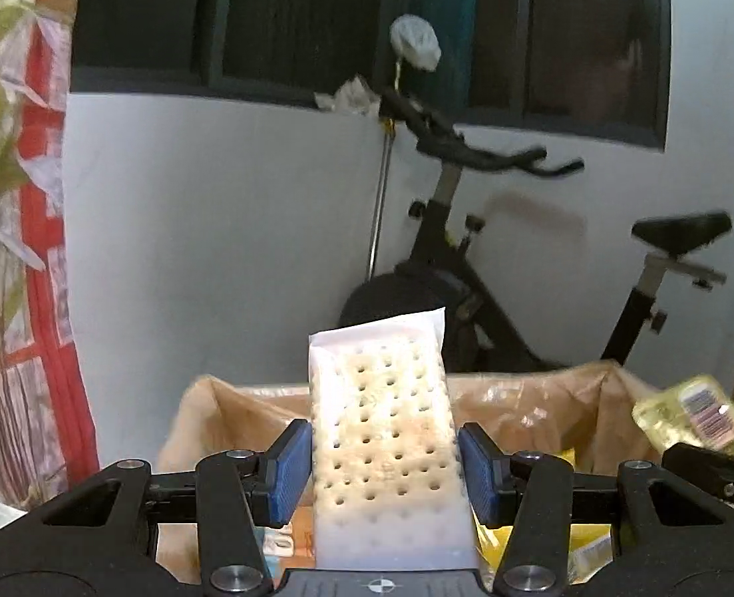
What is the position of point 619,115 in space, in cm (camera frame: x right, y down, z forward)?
(72.7, -53.9, 124.6)

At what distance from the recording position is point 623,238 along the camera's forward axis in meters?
1.223

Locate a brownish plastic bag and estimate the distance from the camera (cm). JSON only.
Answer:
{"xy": [525, 397], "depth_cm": 32.3}

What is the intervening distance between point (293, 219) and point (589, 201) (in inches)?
33.00

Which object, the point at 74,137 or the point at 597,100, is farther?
the point at 597,100

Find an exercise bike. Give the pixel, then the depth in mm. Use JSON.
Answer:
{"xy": [488, 303], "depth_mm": 1253}

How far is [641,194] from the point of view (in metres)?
1.176

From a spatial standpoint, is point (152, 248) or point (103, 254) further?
point (152, 248)

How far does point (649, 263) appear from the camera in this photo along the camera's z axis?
3.184 ft

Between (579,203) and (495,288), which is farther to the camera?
(495,288)

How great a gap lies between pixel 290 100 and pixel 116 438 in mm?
1044

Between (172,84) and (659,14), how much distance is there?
1338 mm

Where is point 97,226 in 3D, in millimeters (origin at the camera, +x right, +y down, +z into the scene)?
(-565, -153, 929)

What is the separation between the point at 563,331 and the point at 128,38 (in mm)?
1431

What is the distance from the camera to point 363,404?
141 mm

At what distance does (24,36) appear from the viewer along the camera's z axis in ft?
1.451

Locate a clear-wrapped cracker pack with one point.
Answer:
(382,430)

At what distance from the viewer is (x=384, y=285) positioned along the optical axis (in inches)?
55.59

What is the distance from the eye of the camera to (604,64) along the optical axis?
4.110 ft

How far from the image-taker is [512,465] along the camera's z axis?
0.330ft
